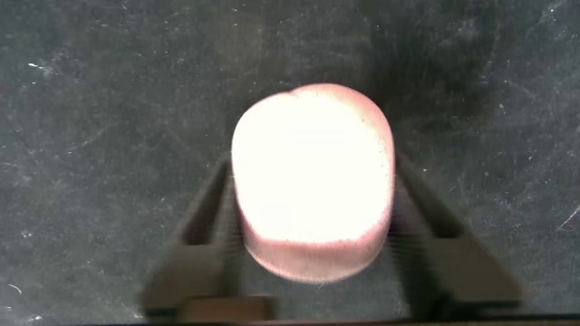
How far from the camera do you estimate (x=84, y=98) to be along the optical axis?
0.392 ft

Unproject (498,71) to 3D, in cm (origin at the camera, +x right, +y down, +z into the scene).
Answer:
(8.3, -3.5, 11.2)

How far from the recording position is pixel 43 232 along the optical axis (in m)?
0.154

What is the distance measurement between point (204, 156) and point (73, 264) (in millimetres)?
109

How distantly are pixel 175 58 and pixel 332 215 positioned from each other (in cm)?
8.3

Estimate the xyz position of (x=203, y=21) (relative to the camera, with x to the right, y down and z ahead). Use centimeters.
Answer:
(-2.9, -5.1, 10.6)

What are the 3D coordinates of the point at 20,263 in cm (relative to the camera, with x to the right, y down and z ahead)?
(-15.0, 5.8, 16.5)

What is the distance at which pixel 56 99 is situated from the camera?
12.0cm

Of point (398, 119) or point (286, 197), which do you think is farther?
point (398, 119)

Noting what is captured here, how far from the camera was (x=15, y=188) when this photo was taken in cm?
14.1

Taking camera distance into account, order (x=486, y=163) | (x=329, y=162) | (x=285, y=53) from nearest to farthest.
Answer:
(x=329, y=162) < (x=285, y=53) < (x=486, y=163)

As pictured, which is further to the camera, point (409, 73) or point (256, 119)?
point (409, 73)

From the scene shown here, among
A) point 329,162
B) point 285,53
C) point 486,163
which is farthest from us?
point 486,163

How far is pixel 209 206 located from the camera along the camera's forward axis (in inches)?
3.40

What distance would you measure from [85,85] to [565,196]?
0.222m

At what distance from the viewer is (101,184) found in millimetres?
139

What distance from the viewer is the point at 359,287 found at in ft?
0.565

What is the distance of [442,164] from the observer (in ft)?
0.434

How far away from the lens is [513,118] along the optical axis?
121 mm

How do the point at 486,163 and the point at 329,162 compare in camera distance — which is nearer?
the point at 329,162

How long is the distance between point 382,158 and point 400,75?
47mm

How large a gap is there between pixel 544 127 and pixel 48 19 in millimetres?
201
